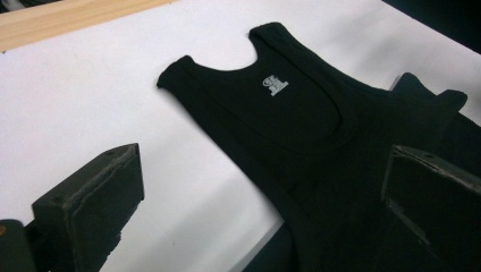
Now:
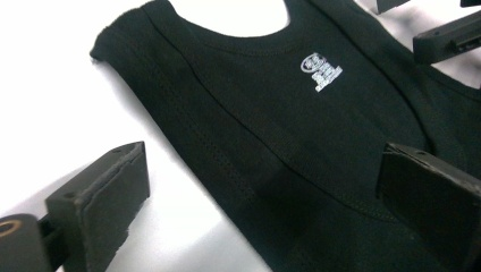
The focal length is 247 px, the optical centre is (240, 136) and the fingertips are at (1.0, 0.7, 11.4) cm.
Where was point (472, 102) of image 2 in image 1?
[374, 96]
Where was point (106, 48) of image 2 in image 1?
[164, 81]
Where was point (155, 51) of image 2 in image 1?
[186, 81]
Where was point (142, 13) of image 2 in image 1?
[178, 63]
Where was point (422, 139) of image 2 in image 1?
[337, 118]
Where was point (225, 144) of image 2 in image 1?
[221, 121]
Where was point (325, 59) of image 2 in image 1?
[277, 78]
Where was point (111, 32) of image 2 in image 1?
[166, 73]
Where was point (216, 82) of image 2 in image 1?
[215, 93]
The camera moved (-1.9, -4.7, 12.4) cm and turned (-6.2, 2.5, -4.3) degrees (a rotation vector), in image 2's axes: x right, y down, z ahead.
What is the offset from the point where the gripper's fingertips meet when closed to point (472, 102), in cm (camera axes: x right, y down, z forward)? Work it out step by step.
Match in image 1: (374, 96)
Lens distortion: small
Corrected for the turn = (374, 96) rotated by (6.2, -2.5, 4.3) degrees = (367, 79)
Disparity in x = 367 - 472 = -105 px
Pixels from centre = 367 - 240 = 127 px
Depth = (focal length * move right - pixels from centre * move ahead) / disparity = (247 * (-1.9) - 127 * 12.4) / (-105) = (-469.3 - 1574.8) / (-105) = -2044.1 / (-105) = 19.5 cm
Right of the camera: about 18.5 cm
Down from the camera: about -2.7 cm
From the fingertips = (right, down, depth) - fingertips = (18.5, -2.7, 19.5) - (1.0, 0.7, 11.4) = (17.5, -3.4, 8.1) cm
Would closing now pinch that exact spot? no
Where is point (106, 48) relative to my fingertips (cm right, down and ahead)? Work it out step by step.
Match in image 1: (164, 81)
Lens distortion: small
Corrected for the turn = (164, 81) rotated by (6.2, -2.5, 4.3) degrees = (155, 45)
Disparity in x = 155 - 106 = 49 px
Pixels from centre = 155 - 240 = -85 px
Depth = (focal length * move right - pixels from centre * move ahead) / disparity = (247 * (-1.9) - (-85) * 12.4) / 49 = (-469.3 - (-1054)) / 49 = 584.7 / 49 = 11.9 cm
Right of the camera = (x - centre x) * depth / focal length = (106 - 240) * 11.9 / 247 = -6.5 cm
Down from the camera = (y - centre y) * depth / focal length = (48 - 136) * 11.9 / 247 = -4.2 cm
From the fingertips = (right, down, depth) - fingertips = (-6.5, -4.2, 11.9) - (1.0, 0.7, 11.4) = (-7.5, -4.9, 0.5) cm
Would closing now pinch that exact spot? no
